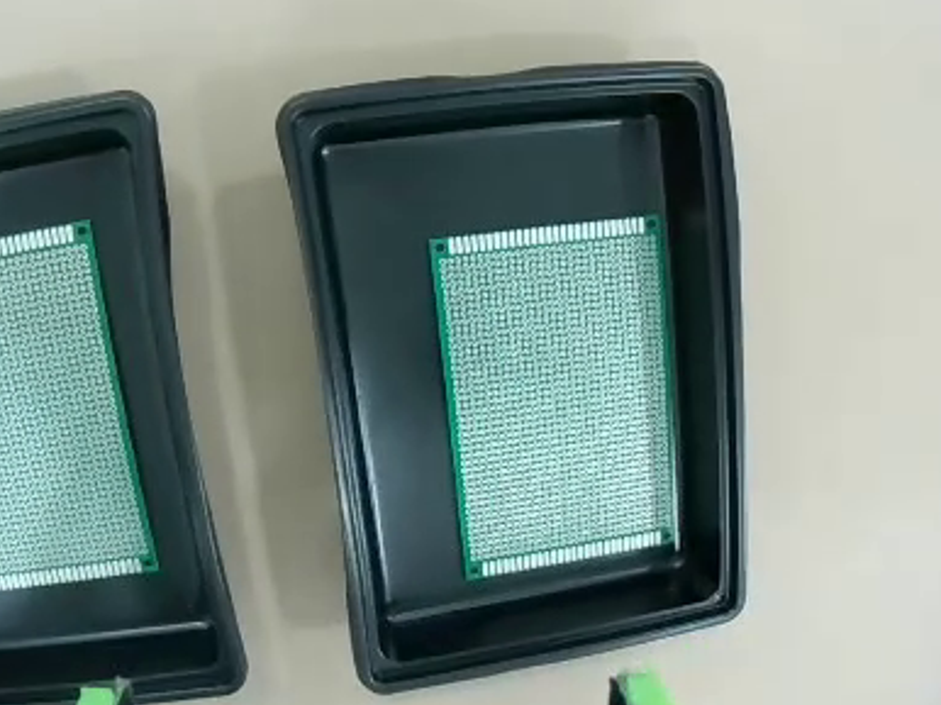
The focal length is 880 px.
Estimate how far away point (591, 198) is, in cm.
27.9
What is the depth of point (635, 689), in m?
0.124
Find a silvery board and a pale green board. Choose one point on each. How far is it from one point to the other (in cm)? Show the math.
Silvery board: pixel (557, 398), depth: about 29.5 cm
Pale green board: pixel (10, 408), depth: about 27.2 cm
Offset in the image plane: about 18.1 cm
Depth offset = 29.5 - 27.2 = 2.3 cm
Straight-line distance = sqrt(offset in the image plane^2 + depth offset^2) = sqrt(18.1^2 + 2.3^2) = 18.2 cm
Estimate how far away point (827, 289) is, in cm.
29.7
